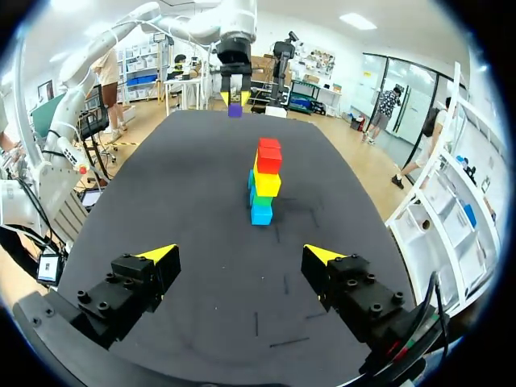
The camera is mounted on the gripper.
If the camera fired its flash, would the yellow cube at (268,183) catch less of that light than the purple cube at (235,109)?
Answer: no
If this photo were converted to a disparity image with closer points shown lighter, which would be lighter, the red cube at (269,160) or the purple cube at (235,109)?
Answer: the red cube
